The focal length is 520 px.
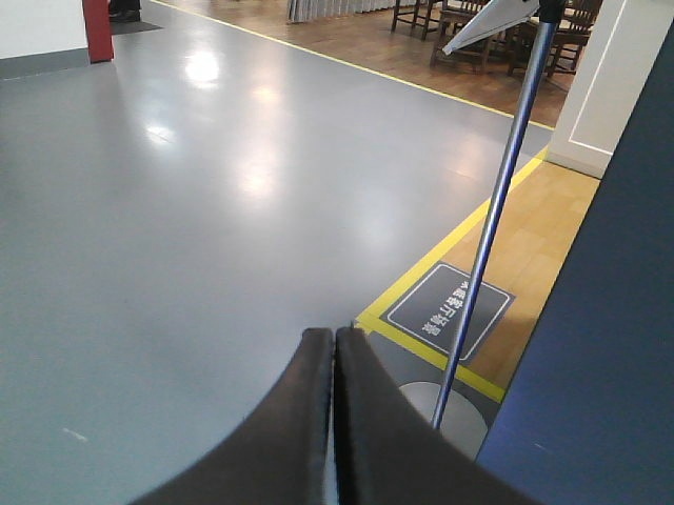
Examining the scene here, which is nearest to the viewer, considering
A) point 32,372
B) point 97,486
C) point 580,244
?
point 580,244

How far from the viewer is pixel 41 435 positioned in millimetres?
1151

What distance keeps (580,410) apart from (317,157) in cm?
214.6

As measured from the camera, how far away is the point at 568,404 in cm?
60.8

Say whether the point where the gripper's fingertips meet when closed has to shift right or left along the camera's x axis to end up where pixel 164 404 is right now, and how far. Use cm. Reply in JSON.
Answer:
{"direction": "left", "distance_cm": 41.4}

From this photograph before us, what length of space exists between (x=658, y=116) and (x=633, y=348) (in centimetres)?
23.6

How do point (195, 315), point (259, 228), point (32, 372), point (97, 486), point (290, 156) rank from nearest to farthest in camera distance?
point (97, 486)
point (32, 372)
point (195, 315)
point (259, 228)
point (290, 156)

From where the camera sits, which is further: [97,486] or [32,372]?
[32,372]

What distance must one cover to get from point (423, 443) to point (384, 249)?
1.906m

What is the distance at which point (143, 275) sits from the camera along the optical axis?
1669 millimetres

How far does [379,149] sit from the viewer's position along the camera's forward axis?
9.210ft

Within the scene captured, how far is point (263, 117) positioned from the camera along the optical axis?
302.0cm

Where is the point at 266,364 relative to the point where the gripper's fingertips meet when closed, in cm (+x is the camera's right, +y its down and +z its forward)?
(-19.2, 32.6, 128.7)

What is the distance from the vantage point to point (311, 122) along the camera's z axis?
3.045 meters

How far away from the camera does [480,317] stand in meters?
1.689

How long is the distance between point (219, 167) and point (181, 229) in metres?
0.560

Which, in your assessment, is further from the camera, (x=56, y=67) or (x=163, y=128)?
(x=56, y=67)

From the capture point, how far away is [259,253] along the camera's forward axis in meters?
1.853

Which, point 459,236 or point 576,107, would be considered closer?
point 459,236

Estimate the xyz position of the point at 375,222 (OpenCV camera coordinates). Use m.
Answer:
(0.151, -0.040, 2.142)

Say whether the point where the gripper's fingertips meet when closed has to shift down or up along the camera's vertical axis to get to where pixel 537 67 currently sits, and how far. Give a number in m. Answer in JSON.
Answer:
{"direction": "up", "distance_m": 0.267}

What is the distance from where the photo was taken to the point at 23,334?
139.8cm

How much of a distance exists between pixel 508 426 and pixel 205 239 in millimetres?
1415

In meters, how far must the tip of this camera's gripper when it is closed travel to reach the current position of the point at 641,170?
0.442

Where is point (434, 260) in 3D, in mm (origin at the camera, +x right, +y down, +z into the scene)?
(353, 104, 1936)

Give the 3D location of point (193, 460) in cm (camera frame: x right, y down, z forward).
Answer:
(-31.5, 49.5, 114.3)

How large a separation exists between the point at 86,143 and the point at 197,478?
2.686 meters
